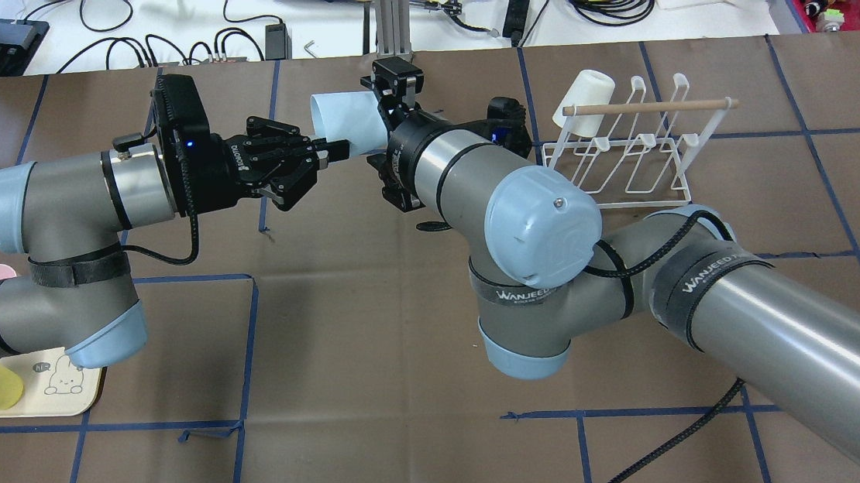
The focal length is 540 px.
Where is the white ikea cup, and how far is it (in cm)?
(590, 87), 81.9 cm
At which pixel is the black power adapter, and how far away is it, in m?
(277, 41), 1.207 m
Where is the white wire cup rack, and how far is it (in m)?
(644, 155), 0.947 m
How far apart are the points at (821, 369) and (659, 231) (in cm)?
16.7
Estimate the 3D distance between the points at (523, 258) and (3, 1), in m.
1.581
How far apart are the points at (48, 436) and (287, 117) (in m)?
0.667
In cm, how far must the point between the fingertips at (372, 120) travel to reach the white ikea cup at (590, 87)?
39.9
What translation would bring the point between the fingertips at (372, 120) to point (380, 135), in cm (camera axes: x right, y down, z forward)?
0.9, 2.2, -1.6
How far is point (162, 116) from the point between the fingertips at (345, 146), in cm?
19.3
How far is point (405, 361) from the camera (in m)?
0.824
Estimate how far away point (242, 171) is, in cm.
52.9
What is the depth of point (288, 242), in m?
0.917
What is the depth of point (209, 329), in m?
0.865
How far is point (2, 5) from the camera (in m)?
1.331
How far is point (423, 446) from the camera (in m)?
0.769
